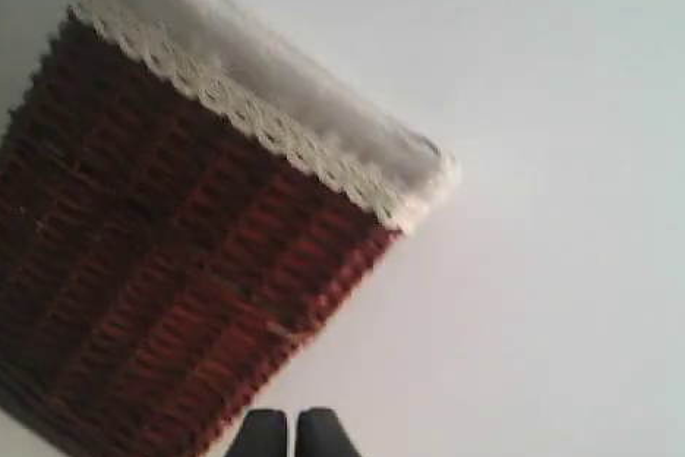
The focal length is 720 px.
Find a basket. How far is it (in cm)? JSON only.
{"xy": [139, 259], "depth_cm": 52.8}
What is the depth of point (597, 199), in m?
0.646
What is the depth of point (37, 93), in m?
0.508
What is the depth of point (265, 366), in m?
0.534
